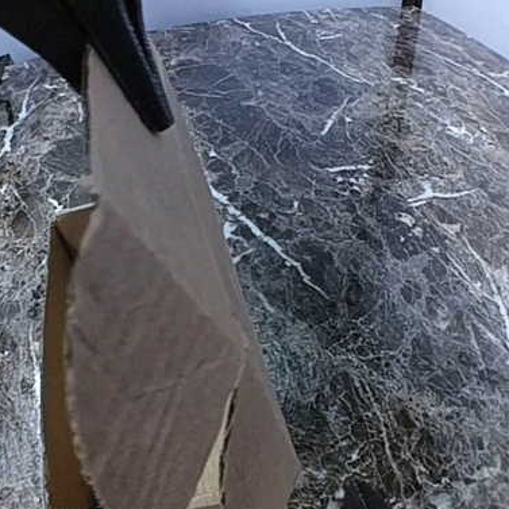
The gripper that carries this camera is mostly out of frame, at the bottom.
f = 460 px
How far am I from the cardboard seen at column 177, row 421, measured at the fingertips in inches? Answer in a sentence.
Distance is 1.5 in.
